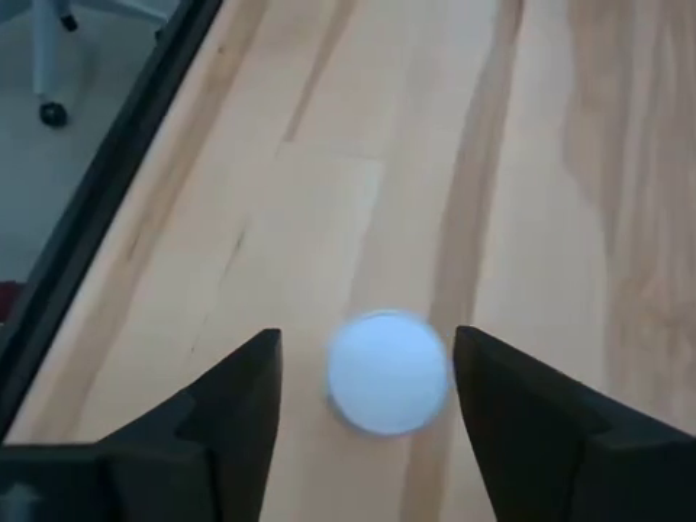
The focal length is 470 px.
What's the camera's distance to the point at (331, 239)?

6.9 in

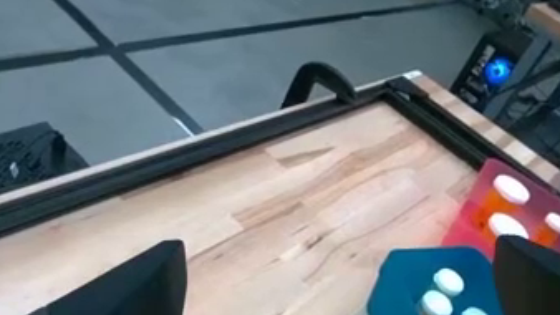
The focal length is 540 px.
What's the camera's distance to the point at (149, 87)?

87.0 in

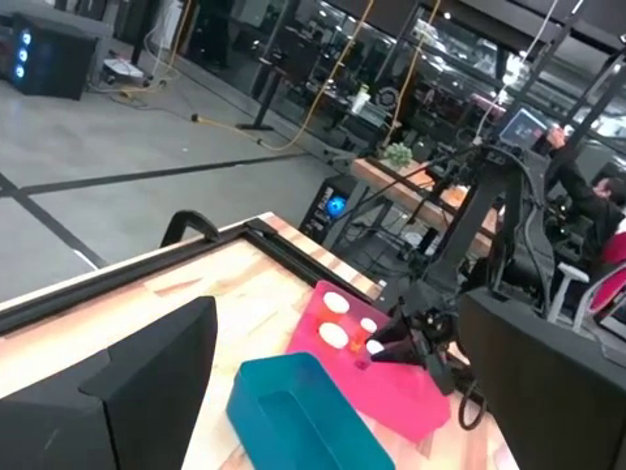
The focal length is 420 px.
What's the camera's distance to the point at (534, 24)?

156.1 in

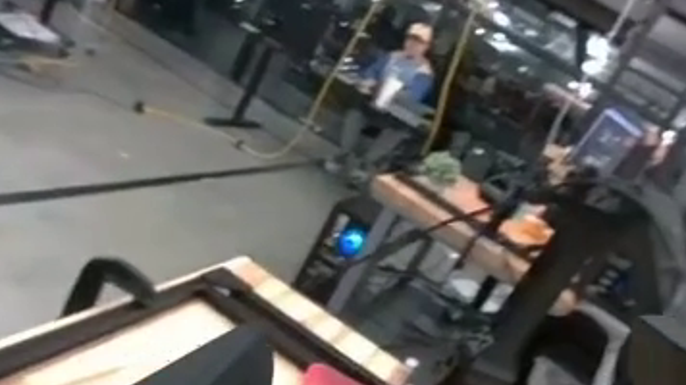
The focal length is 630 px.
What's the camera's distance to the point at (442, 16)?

172.1 in

